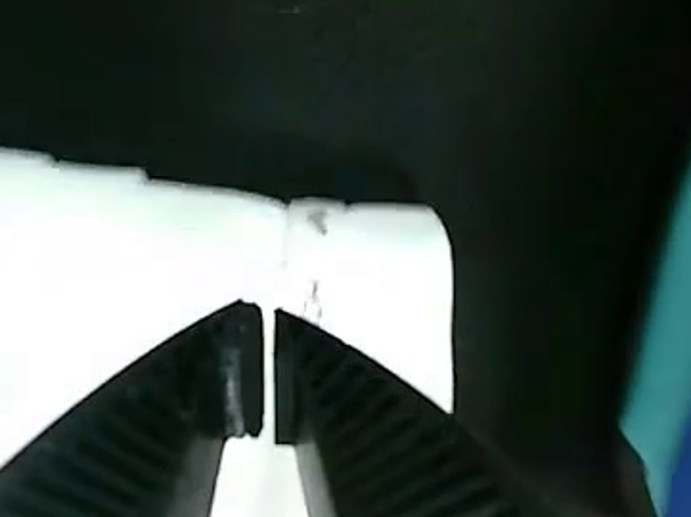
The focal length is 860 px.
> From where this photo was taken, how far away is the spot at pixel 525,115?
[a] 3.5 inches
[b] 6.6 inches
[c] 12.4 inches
b
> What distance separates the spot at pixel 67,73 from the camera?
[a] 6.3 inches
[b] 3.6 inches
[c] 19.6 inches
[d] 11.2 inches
a
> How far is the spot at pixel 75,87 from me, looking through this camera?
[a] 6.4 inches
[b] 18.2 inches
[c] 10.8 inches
a
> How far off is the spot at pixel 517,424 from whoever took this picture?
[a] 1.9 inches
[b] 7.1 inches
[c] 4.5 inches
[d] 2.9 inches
b
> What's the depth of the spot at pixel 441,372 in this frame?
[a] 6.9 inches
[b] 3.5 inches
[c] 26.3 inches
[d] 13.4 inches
a
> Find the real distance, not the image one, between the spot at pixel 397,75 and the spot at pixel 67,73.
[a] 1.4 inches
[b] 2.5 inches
b
